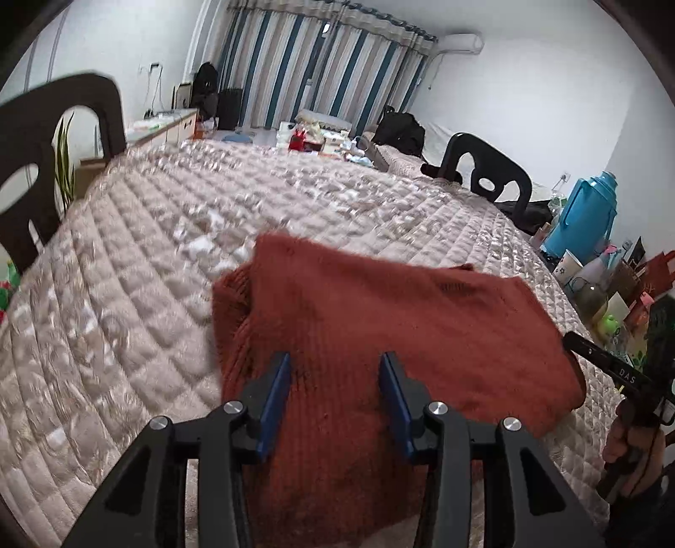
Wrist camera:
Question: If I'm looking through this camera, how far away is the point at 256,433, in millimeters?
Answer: 67 mm

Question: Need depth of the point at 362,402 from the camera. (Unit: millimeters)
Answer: 109 mm

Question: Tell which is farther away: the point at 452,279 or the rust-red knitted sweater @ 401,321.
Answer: The point at 452,279

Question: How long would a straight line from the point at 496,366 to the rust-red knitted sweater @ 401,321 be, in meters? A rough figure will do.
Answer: 0.08 m

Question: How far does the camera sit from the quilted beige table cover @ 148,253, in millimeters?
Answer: 176 mm

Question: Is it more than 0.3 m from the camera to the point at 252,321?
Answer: No

